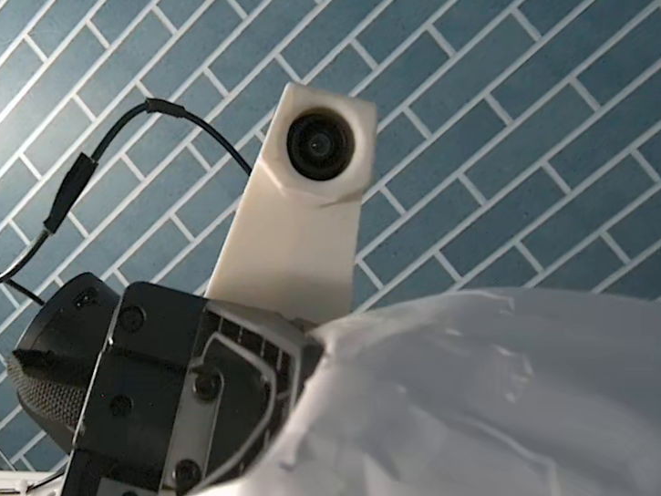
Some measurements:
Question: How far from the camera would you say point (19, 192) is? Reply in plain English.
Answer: The camera is 64.2cm from point (19, 192).

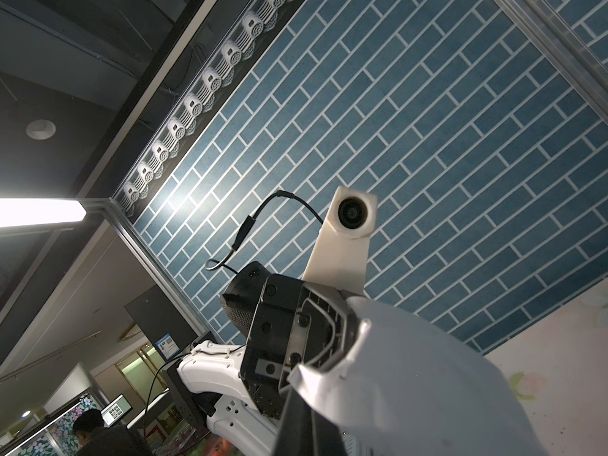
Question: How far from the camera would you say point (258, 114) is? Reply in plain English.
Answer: The camera is 65.8cm from point (258, 114).

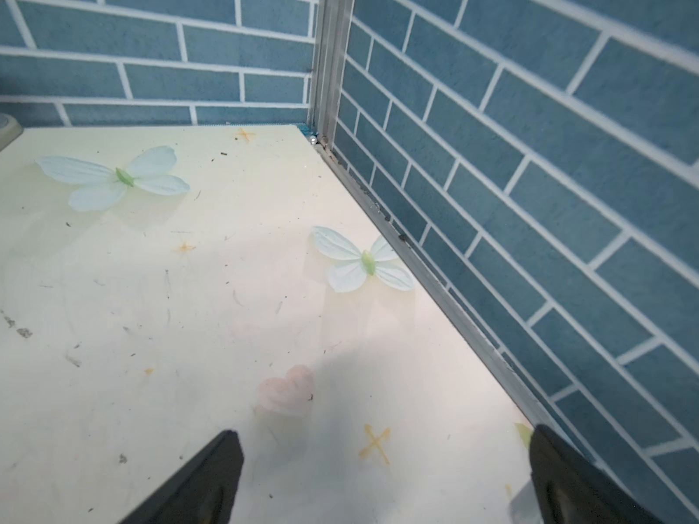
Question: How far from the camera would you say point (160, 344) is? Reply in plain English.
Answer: The camera is 21.2cm from point (160, 344).

